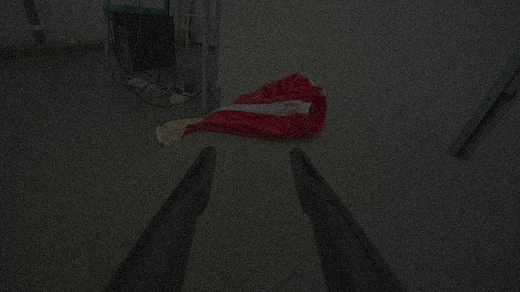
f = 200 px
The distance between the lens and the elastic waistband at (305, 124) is 13.1 in.
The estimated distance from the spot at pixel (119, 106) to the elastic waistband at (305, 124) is 56.7 in.
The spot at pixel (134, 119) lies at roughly 47.5 in from the camera.
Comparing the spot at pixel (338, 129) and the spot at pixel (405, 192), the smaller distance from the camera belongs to the spot at pixel (405, 192).
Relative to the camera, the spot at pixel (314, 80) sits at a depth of 30.2 in.
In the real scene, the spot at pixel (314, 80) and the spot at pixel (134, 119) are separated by 42.7 in, point to point.
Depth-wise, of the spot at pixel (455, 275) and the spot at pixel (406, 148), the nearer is the spot at pixel (455, 275).
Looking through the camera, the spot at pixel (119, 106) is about 52.1 in away.
